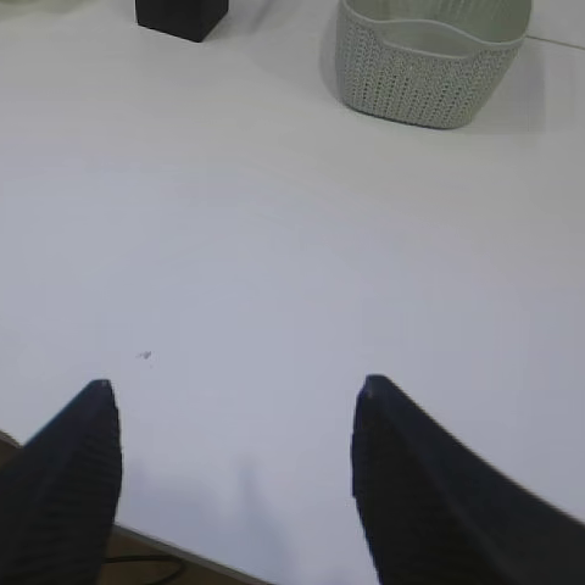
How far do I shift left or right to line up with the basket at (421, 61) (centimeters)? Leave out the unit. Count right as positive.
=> 15.5
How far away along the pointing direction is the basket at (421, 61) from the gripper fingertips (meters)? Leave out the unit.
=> 0.396
